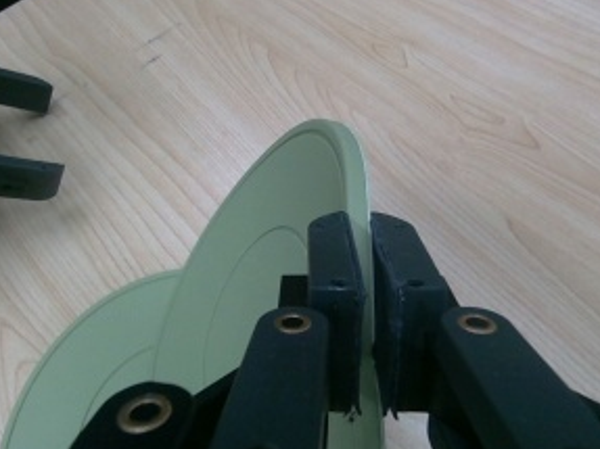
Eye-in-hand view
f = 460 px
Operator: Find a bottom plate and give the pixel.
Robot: 84,356
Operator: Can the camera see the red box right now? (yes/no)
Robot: No.
